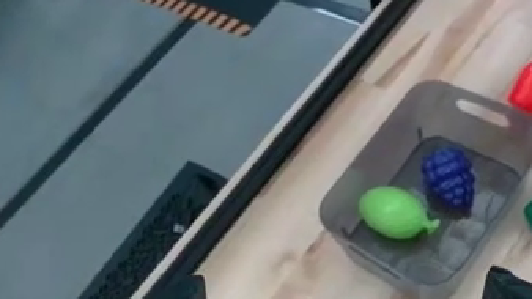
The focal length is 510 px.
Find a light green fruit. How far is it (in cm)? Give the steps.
Location: (391, 210)
Opposite edges: (369, 188), (416, 235)
Size in pixels = sqrt((416 - 369)**2 + (235 - 188)**2) = 66 px
Real size ~ 6.5 cm
Depth = focal length * real size / size in pixels = 510 * 6.5 / 66 = 50.2 cm
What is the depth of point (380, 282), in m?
0.513
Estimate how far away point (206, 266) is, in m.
0.575
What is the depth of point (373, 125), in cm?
61.2
